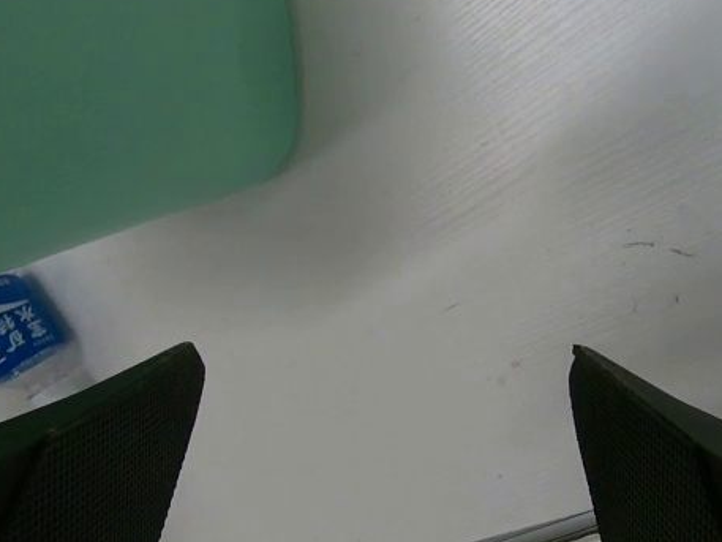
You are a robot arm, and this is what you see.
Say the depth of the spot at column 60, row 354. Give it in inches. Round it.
approximately 20 inches
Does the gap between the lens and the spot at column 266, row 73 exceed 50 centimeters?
no
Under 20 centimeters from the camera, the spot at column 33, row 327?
no
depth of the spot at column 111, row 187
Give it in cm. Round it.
approximately 26 centimeters
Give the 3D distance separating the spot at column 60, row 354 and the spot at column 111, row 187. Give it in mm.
approximately 315 millimeters
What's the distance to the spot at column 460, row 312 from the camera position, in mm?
approximately 376 millimeters
